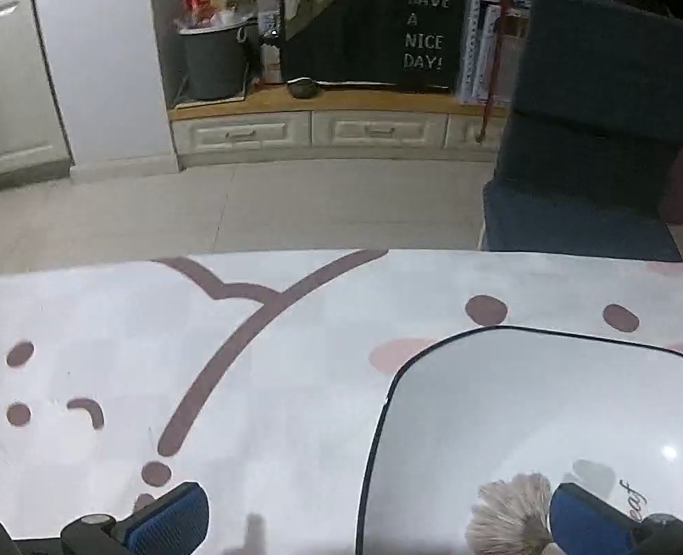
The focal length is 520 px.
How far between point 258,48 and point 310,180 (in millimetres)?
567

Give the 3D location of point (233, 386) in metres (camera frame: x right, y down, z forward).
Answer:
(-0.058, 0.057, 0.266)

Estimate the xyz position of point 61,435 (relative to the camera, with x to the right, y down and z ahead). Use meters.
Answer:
(-0.153, 0.078, 0.242)

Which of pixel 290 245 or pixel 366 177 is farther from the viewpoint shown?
pixel 366 177

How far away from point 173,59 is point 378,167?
2.835 feet

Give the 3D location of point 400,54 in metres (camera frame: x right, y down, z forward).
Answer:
(0.190, -0.795, 1.707)

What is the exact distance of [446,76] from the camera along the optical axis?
175.2 centimetres

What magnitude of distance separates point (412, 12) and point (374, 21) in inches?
5.19

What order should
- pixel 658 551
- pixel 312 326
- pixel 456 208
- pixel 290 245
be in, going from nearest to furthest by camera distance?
pixel 658 551
pixel 312 326
pixel 290 245
pixel 456 208

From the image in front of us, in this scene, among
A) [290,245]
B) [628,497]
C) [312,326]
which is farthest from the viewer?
[290,245]

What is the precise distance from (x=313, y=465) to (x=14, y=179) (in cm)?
225.6

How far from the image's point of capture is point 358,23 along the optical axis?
5.376ft

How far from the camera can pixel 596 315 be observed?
0.305 meters

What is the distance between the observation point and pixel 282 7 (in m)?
1.612

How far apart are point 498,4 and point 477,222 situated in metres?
0.757

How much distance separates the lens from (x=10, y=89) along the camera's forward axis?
5.358 ft

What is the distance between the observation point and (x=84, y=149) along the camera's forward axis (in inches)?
71.90

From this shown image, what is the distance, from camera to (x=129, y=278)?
1.085 ft

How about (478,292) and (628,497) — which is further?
(478,292)

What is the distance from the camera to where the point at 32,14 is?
1444mm

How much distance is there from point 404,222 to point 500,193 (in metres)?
0.652

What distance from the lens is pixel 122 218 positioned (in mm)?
1691
